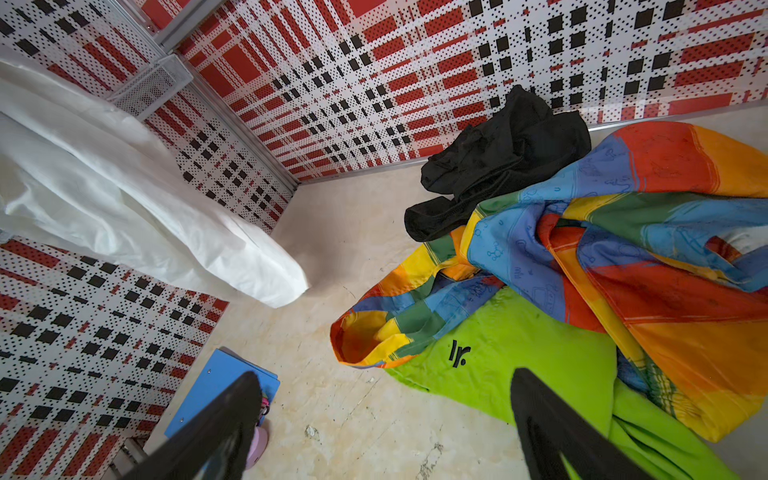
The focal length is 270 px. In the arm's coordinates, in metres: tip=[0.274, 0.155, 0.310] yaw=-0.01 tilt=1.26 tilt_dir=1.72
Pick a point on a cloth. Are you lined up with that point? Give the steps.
Cloth: at (97, 195)
Going straight down, the gripper lands at: (508, 466)
Error right in the picture: about -0.362 m
Error up in the picture: about 0.231 m
Picture right, in the arm's axes = (cos(yaw), sin(yaw)) = (cos(-0.01), sin(-0.01)) = (1.000, -0.010)
Picture up, in the arm's axes = (-sin(yaw), cos(yaw)) = (0.010, 1.000)
Move = error right * picture right + error up * picture up = -0.362 * (1.000, -0.010) + 0.231 * (0.010, 1.000) = (-0.360, 0.235) m
Target = tip + move = (0.274, 0.155) + (-0.360, 0.235) = (-0.086, 0.390) m
Distance to move = sqrt((-0.360)^2 + 0.235^2) = 0.430 m
Lined up (within 0.02 m)? 0.430 >= 0.02, so no
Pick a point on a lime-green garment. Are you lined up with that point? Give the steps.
Lime-green garment: at (510, 335)
Going straight down, the gripper lands at: (508, 466)
Error right in the picture: about 0.042 m
Error up in the picture: about 0.102 m
Picture right, in the arm's axes = (cos(yaw), sin(yaw)) = (cos(-0.01), sin(-0.01)) = (1.000, -0.010)
Picture up, in the arm's axes = (-sin(yaw), cos(yaw)) = (0.010, 1.000)
Move = error right * picture right + error up * picture up = 0.042 * (1.000, -0.010) + 0.102 * (0.010, 1.000) = (0.043, 0.102) m
Target = tip + move = (0.274, 0.155) + (0.043, 0.102) = (0.317, 0.257) m
Distance to move = sqrt(0.043^2 + 0.102^2) = 0.111 m
Lined up (within 0.02 m)? 0.111 >= 0.02, so no
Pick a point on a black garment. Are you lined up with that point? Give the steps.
Black garment: at (505, 149)
Going straight down, the gripper lands at: (508, 466)
Error right in the picture: about 0.117 m
Error up in the picture: about 0.344 m
Picture right, in the arm's axes = (cos(yaw), sin(yaw)) = (cos(-0.01), sin(-0.01)) = (1.000, -0.010)
Picture up, in the arm's axes = (-sin(yaw), cos(yaw)) = (0.010, 1.000)
Move = error right * picture right + error up * picture up = 0.117 * (1.000, -0.010) + 0.344 * (0.010, 1.000) = (0.120, 0.343) m
Target = tip + move = (0.274, 0.155) + (0.120, 0.343) = (0.394, 0.498) m
Distance to move = sqrt(0.120^2 + 0.343^2) = 0.363 m
Lined up (within 0.02 m)? 0.363 >= 0.02, so no
